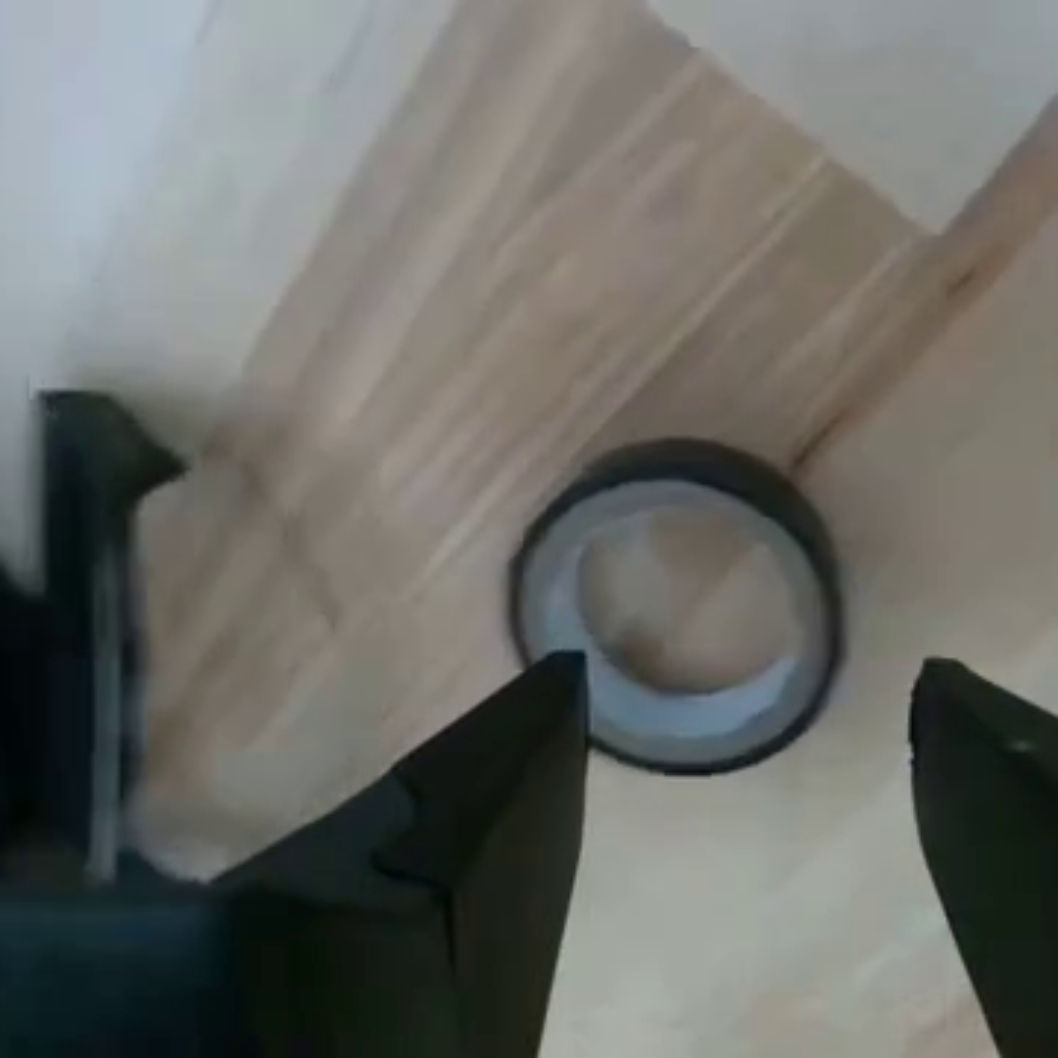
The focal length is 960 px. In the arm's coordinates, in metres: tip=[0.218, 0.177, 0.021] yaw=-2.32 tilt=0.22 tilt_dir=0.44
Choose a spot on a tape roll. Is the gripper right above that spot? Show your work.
Tape roll: at (706, 733)
Where the gripper would land: (779, 637)
Offset right in the picture ≈ -0.010 m
Offset up in the picture ≈ -0.013 m
Picture right, in the arm's axes = (cos(yaw), sin(yaw)) = (cos(-2.32), sin(-2.32)) = (-0.681, -0.732)
Picture up, in the arm's axes = (-sin(yaw), cos(yaw)) = (0.732, -0.681)
Move = offset right · picture right + offset up · picture up = -0.010 · (-0.681, -0.732) + (-0.013) · (0.732, -0.681) = (-0.003, 0.016) m
New position = tip + move = (0.218, 0.177) + (-0.003, 0.016) = (0.215, 0.193) m
Length of the move = √((-0.003)² + 0.016²) = 0.016 m
Lined up (within 0.02 m)? 0.016 < 0.02, so yes
